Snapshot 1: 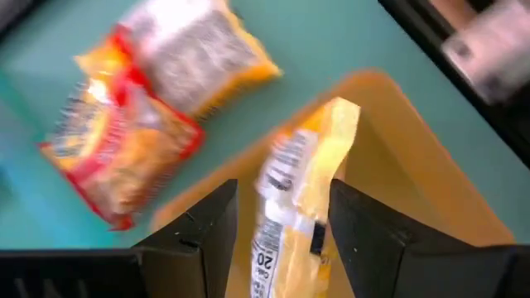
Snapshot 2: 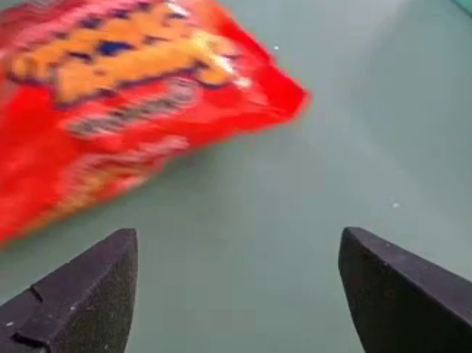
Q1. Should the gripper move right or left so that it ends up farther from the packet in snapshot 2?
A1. right

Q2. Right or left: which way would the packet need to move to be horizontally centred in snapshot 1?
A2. right

